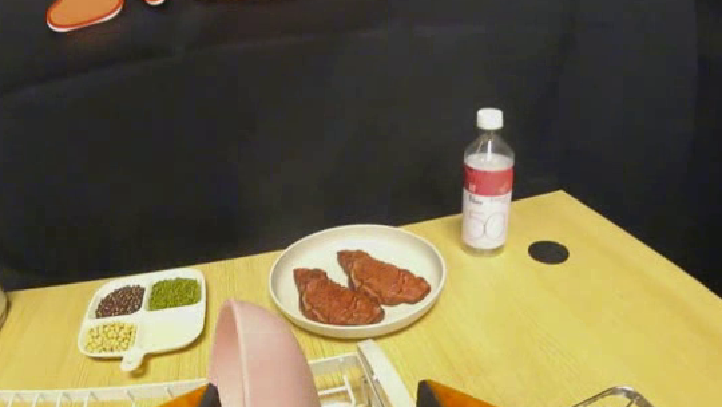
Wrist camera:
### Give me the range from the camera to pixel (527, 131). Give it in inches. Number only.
26.9

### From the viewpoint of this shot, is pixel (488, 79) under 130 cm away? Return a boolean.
True

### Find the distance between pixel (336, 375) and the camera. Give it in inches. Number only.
13.6

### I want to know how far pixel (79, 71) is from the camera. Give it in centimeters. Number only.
48.6

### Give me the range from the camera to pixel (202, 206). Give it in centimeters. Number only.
61.3

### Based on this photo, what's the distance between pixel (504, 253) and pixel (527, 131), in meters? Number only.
0.276

